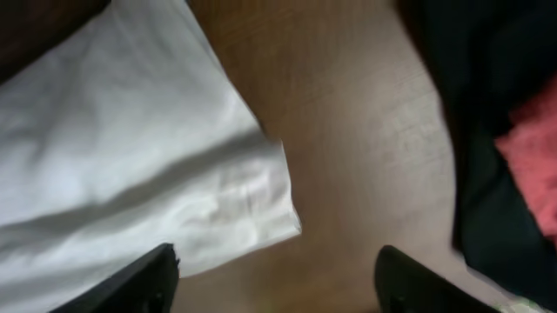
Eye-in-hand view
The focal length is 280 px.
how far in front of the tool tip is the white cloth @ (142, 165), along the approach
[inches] Something like 3.3 in.
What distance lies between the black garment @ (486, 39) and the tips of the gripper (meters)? The black garment @ (486, 39) is 0.145 m away.
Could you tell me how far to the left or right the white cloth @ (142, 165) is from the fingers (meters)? I'd say 0.083 m left.
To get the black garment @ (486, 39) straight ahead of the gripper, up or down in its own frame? Move the gripper up.
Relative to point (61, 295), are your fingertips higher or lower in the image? The fingertips are higher in the image.
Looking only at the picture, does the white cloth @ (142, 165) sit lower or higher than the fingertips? The white cloth @ (142, 165) is higher in the picture.
